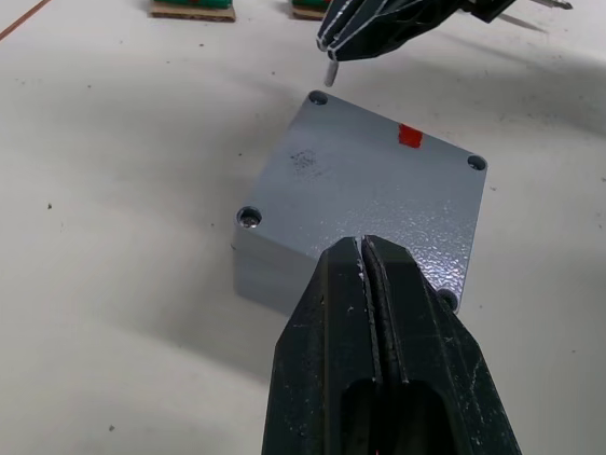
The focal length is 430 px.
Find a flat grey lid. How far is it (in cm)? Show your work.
Pixel: (379, 190)
Opposite edges: (269, 159), (475, 227)
Apparent size = √((475 − 269)² + (227 − 159)²) = 217 px
Real size ≈ 7.5 cm
Depth = focal length × real size / apparent size = 430 × 7.5 / 217 = 14.9 cm
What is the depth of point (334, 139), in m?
0.155
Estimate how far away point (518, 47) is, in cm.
32.1
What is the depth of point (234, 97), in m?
0.233
